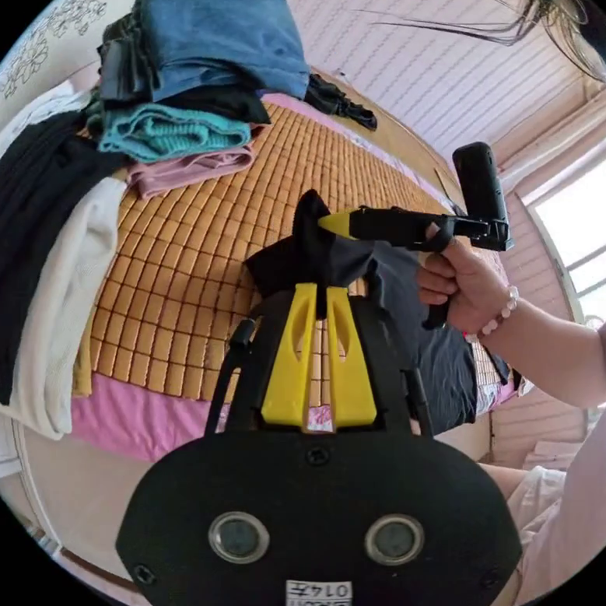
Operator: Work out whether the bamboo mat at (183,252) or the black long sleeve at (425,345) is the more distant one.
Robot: The black long sleeve is the farther one.
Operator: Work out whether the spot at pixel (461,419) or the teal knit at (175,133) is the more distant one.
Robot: The spot at pixel (461,419) is the farther one.
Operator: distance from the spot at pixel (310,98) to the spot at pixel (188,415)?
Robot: 105.4 centimetres or so.
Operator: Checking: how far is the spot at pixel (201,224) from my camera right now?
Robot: Roughly 33.6 centimetres from the viewpoint.
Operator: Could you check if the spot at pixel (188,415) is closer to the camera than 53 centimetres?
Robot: Yes
